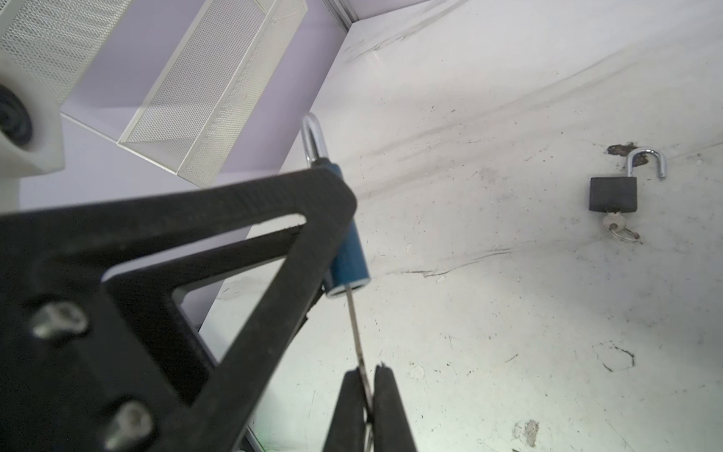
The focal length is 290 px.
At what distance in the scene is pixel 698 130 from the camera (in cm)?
23.7

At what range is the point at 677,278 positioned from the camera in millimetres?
214

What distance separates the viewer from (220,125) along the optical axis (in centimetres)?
39.1

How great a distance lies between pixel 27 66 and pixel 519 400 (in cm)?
52.6

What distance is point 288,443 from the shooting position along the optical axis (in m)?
0.349

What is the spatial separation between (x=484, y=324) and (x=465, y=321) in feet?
0.059

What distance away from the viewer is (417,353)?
30.1cm

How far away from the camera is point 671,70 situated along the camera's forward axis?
0.861ft

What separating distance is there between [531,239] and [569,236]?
3.1 cm

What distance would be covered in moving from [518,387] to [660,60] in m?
0.323

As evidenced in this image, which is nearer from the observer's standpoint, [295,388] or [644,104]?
[644,104]

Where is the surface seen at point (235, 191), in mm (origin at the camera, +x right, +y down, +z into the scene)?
(-31, -8, 70)

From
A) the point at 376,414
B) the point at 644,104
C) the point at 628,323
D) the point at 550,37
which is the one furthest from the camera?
the point at 550,37

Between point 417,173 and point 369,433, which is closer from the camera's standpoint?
point 369,433

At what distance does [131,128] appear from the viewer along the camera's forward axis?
0.422 m

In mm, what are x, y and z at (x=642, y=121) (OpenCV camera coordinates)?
(264, -92, 262)

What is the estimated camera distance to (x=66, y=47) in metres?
0.287

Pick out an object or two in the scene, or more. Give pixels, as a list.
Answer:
- key (355,326)
